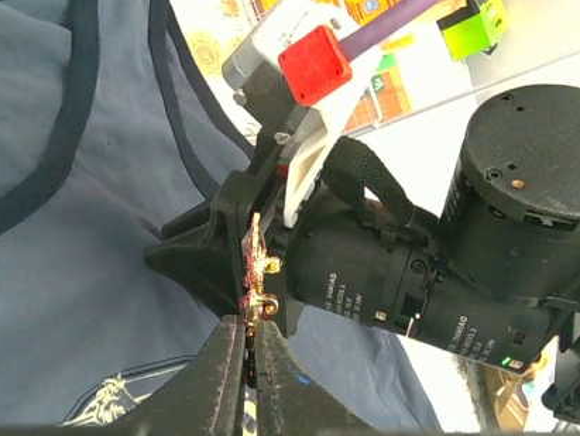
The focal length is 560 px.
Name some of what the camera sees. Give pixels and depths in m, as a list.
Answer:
- brooch [260, 280]: 0.146 m

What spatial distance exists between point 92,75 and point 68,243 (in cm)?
9.7

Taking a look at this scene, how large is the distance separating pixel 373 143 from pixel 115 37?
298 millimetres

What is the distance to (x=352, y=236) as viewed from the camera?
24.0 cm

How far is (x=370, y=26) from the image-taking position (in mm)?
188

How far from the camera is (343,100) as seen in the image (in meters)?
0.196

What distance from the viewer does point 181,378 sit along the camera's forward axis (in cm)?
9.7

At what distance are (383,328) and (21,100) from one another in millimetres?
215

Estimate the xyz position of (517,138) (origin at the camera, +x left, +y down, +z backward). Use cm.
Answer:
(-7.0, -2.4, -17.7)

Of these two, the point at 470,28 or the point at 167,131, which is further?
the point at 470,28

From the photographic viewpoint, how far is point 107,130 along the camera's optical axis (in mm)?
317

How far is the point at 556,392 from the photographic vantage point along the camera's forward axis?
0.754 ft

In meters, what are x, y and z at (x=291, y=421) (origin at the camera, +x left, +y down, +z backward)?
(0.000, 0.029, -0.078)

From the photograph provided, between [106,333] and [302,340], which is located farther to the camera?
[302,340]

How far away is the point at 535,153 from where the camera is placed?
0.174m

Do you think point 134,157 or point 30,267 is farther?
point 134,157

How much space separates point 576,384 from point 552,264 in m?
0.063

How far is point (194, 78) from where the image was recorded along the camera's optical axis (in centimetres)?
38.3
